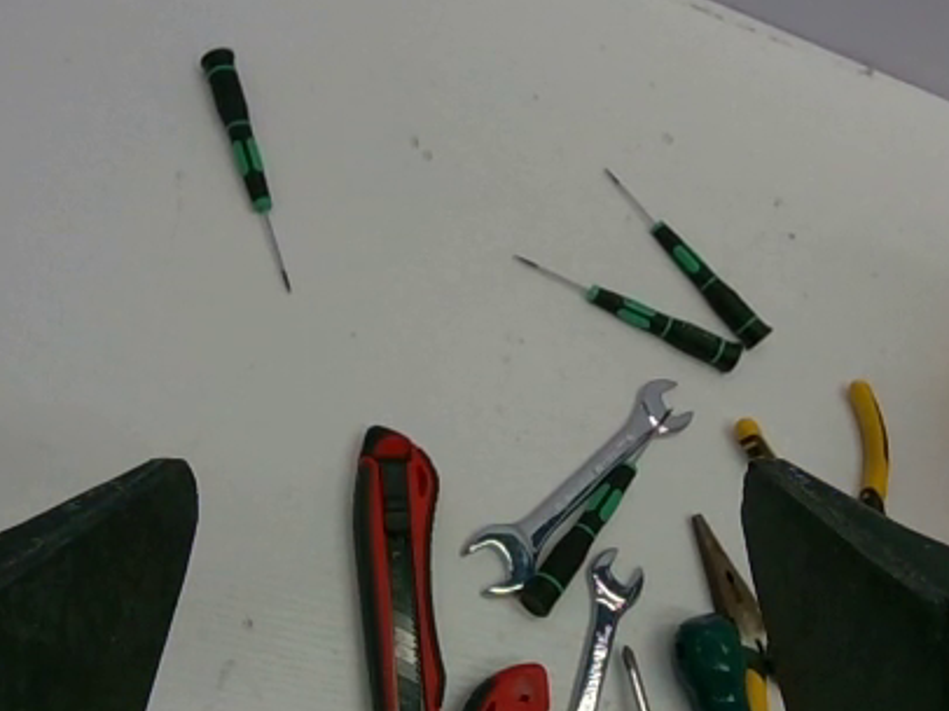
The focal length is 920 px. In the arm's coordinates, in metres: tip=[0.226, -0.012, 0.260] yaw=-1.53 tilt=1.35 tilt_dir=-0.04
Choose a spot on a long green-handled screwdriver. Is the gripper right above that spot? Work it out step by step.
Long green-handled screwdriver: at (218, 61)
Going straight down, the gripper lands at: (260, 689)
Offset right in the picture ≈ -0.059 m
Offset up in the picture ≈ 0.323 m
Picture right, in the arm's axes = (cos(yaw), sin(yaw)) = (cos(-1.53), sin(-1.53)) = (0.041, -0.999)
Picture up, in the arm's axes = (-sin(yaw), cos(yaw)) = (0.999, 0.041)
Move = offset right × picture right + offset up × picture up = -0.059 × (0.041, -0.999) + 0.323 × (0.999, 0.041) = (0.320, 0.072) m
Goal = tip + move = (0.226, -0.012) + (0.320, 0.072) = (0.546, 0.060) m
Length of the move = √(0.320² + 0.072²) = 0.328 m
Lined up (within 0.02 m)? 0.328 ≥ 0.02, so no
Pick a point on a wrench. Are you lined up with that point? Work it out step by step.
Wrench: at (613, 597)
Going straight down, the gripper lands at: (260, 689)
Offset right in the picture ≈ 0.167 m
Offset up in the picture ≈ 0.050 m
Picture right, in the arm's axes = (cos(yaw), sin(yaw)) = (cos(-1.53), sin(-1.53)) = (0.041, -0.999)
Picture up, in the arm's axes = (-sin(yaw), cos(yaw)) = (0.999, 0.041)
Move = offset right × picture right + offset up × picture up = 0.167 × (0.041, -0.999) + 0.050 × (0.999, 0.041) = (0.057, -0.165) m
Goal = tip + move = (0.226, -0.012) + (0.057, -0.165) = (0.283, -0.177) m
Length of the move = √(0.057² + (-0.165)²) = 0.175 m
Lined up (within 0.02 m)? 0.175 ≥ 0.02, so no
